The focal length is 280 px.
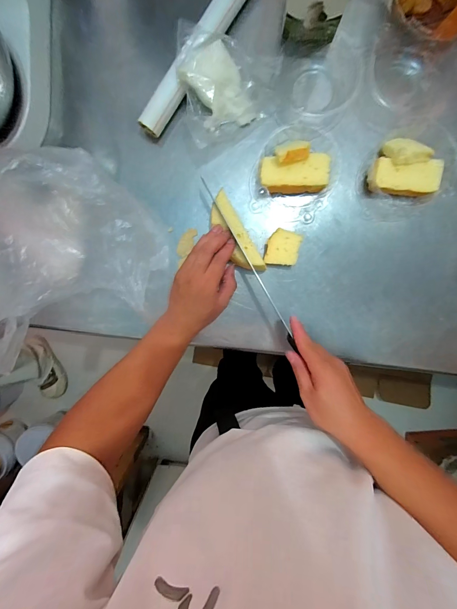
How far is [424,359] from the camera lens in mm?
438

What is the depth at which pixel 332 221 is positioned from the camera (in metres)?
0.418

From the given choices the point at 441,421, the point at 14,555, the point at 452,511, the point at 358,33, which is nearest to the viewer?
the point at 14,555

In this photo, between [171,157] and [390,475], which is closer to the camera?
[390,475]

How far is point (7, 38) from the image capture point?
355 mm

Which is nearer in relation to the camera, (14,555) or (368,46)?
(14,555)

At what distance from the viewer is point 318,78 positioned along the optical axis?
383 mm

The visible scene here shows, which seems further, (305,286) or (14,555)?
(305,286)

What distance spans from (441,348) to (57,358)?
4.486ft

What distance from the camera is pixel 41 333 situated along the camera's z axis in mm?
1189

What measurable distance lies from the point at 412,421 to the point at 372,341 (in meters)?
1.122

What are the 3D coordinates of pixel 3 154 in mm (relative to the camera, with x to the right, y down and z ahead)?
(-240, -160, 300)

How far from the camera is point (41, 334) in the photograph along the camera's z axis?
1.188 metres

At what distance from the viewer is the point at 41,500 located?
0.716ft

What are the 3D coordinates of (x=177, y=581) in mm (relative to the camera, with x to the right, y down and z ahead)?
(-32, 175, 178)

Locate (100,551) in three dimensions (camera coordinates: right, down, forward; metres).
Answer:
(-0.092, 0.177, 0.201)

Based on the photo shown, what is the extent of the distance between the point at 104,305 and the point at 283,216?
0.311m

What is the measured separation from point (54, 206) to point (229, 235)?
209 mm

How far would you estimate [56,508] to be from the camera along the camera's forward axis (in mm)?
215

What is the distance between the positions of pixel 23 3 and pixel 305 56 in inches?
14.36

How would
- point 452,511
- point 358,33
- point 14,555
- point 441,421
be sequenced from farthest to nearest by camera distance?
1. point 441,421
2. point 358,33
3. point 452,511
4. point 14,555

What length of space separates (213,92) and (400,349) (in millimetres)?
453

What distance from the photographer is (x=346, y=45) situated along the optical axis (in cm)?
36.8
